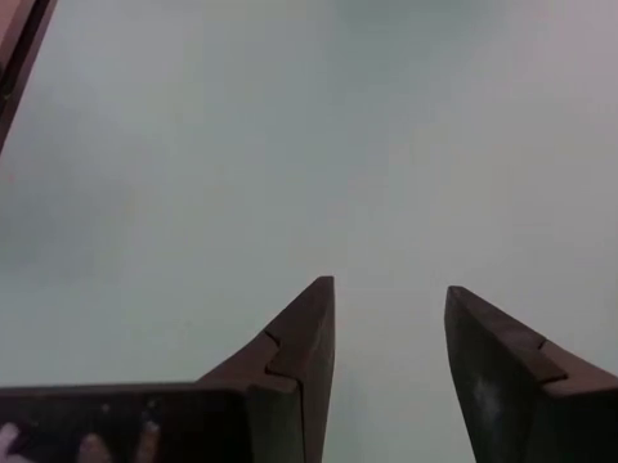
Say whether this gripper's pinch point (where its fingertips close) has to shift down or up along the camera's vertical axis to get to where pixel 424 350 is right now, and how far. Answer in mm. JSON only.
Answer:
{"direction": "down", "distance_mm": 26}

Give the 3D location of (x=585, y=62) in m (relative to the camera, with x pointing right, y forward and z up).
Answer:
(0.174, 0.249, 0.107)

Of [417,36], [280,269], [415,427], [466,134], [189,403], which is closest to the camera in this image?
[189,403]

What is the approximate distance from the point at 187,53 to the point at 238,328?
0.147m

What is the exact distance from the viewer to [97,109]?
200mm

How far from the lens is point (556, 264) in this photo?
0.584 feet

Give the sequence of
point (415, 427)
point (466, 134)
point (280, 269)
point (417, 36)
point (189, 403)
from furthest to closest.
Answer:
point (417, 36) → point (466, 134) → point (280, 269) → point (415, 427) → point (189, 403)

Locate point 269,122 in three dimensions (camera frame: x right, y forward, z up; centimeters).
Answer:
(-1.8, 20.4, 5.2)

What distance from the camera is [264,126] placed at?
20.3 cm

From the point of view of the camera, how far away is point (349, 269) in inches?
6.69

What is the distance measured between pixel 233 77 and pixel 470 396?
0.188 m

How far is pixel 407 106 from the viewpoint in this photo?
0.712 ft

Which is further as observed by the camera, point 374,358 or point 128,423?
point 374,358

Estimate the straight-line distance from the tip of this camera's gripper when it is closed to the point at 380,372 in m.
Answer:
0.055

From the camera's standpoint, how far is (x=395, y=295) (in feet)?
0.545

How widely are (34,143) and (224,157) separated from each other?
0.079 meters

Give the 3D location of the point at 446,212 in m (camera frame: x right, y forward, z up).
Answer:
(0.062, 0.187, 0.008)

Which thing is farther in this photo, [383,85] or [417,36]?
[417,36]

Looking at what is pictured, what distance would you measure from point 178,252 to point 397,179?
0.328 ft

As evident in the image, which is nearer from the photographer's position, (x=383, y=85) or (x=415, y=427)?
(x=415, y=427)

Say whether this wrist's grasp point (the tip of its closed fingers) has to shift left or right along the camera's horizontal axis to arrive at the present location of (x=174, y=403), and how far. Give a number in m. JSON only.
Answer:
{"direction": "left", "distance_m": 0.033}

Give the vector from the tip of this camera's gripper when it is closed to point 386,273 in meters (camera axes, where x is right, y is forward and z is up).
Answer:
(0.011, 0.063, 0.002)

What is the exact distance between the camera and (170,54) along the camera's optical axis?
220mm

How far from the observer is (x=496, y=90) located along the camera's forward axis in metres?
0.229

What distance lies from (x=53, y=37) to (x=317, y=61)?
5.15 inches

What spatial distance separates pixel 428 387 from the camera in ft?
0.491

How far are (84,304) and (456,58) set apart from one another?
0.225 metres
